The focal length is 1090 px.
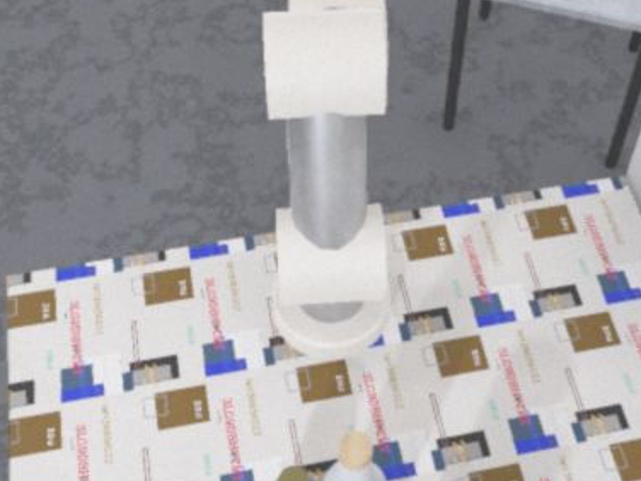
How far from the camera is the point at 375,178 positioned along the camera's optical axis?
2420 mm

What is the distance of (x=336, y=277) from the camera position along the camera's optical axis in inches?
45.50

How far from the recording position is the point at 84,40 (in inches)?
105.16

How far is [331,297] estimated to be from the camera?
1179mm

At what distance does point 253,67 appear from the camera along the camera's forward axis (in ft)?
8.573

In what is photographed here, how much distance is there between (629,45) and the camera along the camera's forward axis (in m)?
2.615

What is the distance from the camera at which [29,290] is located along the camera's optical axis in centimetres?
132.1

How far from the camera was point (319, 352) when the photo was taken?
1247 millimetres

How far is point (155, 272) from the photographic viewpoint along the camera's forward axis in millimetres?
1332

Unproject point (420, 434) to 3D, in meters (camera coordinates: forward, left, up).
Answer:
(1.208, -0.110, -0.213)
